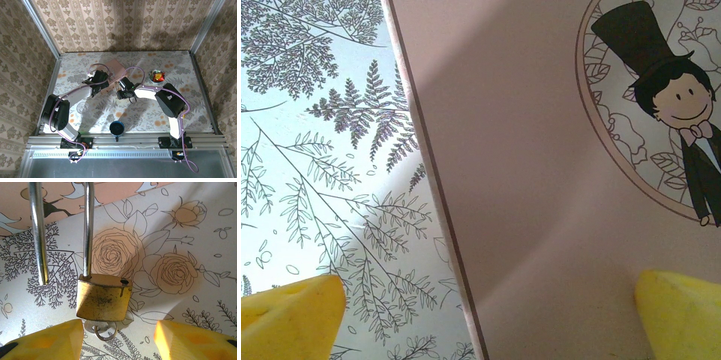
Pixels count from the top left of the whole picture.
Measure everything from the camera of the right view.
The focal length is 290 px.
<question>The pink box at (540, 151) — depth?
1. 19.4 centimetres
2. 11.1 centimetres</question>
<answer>2. 11.1 centimetres</answer>
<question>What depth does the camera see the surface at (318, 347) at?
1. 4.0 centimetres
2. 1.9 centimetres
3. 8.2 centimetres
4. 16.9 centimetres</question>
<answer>3. 8.2 centimetres</answer>
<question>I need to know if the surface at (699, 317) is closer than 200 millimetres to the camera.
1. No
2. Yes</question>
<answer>2. Yes</answer>
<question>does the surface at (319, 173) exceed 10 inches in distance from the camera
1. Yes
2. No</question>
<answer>2. No</answer>
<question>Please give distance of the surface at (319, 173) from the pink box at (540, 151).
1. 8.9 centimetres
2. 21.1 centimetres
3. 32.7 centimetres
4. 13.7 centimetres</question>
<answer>4. 13.7 centimetres</answer>
